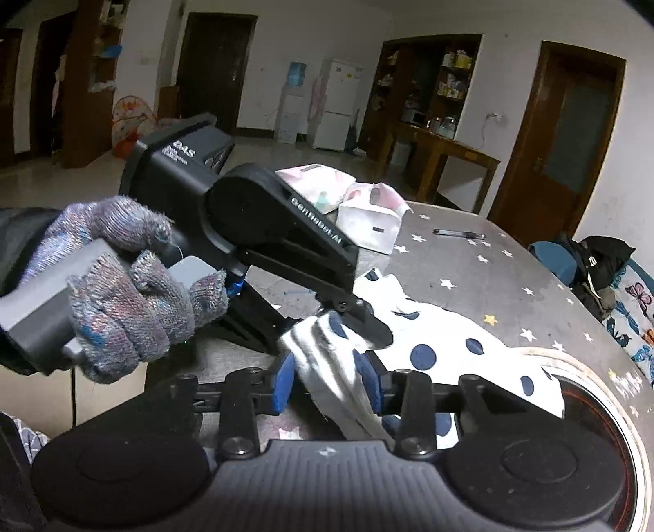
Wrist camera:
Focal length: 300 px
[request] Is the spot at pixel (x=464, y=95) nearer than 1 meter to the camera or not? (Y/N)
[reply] N
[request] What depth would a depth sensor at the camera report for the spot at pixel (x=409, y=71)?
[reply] 3.38 meters
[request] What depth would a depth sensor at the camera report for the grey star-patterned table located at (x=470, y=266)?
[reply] 0.44 meters
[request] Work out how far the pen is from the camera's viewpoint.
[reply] 0.53 meters
